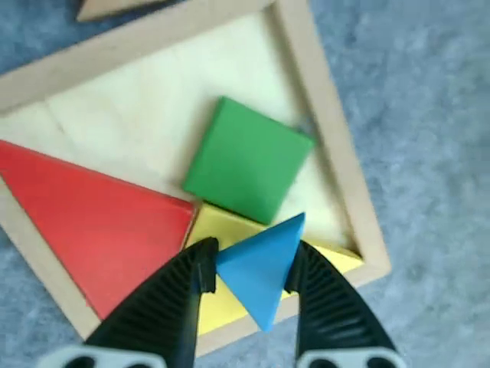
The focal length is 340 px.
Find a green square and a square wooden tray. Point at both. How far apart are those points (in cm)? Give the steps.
Green square: at (249, 159), depth ≈ 11.7 cm
Square wooden tray: at (27, 88), depth ≈ 10.2 cm
Gap in the image plane ≈ 6.8 cm
Depth gap = 11.7 - 10.2 = 1.5 cm
Straight-line distance = √(gap in the image plane² + depth gap²) = √(6.8² + 1.5²) = 7.0 cm
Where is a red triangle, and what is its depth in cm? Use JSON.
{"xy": [109, 228], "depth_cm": 11.7}
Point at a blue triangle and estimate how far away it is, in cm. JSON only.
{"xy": [254, 266], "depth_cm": 10.6}
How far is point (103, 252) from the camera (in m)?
0.12
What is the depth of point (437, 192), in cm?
14.4
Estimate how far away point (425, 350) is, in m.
0.17
